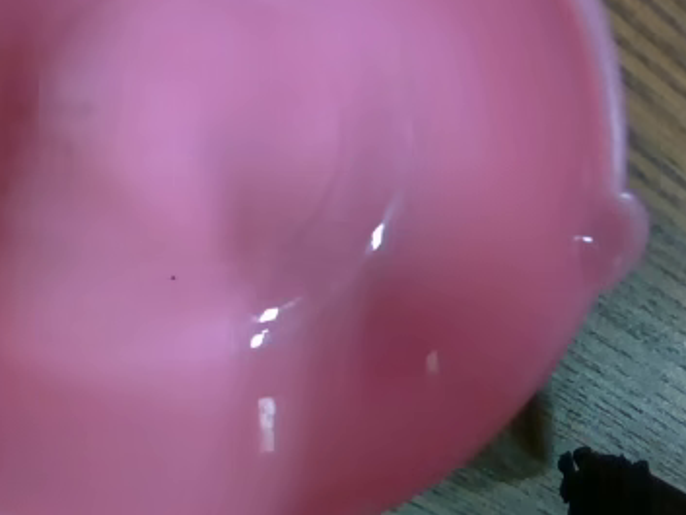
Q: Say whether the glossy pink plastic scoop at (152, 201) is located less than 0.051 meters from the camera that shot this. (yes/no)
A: No
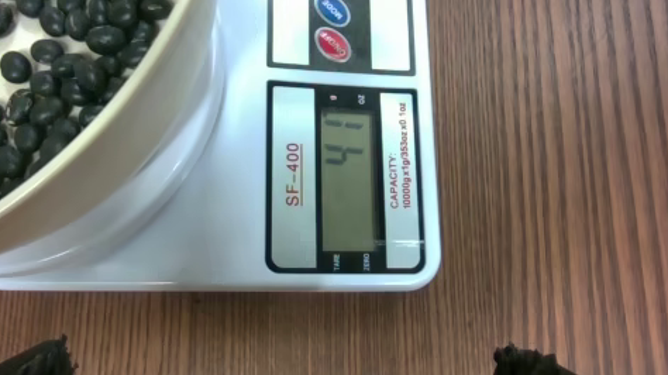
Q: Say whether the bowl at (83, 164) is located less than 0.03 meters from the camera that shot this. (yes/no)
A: No
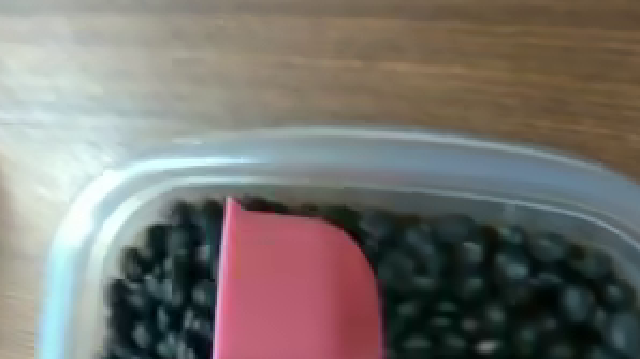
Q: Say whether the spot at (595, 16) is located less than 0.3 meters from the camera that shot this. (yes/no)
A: Yes
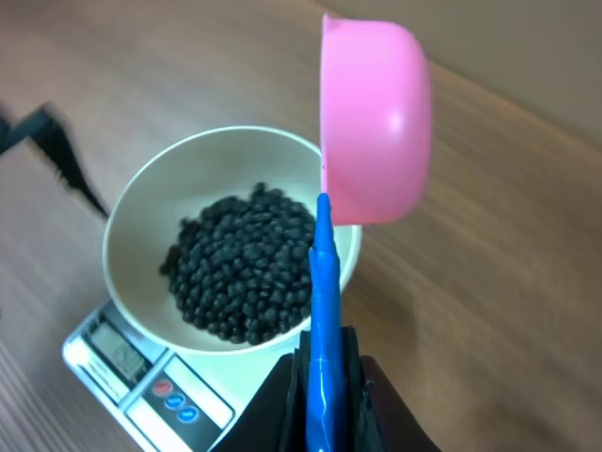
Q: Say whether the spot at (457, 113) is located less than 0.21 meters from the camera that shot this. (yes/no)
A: No
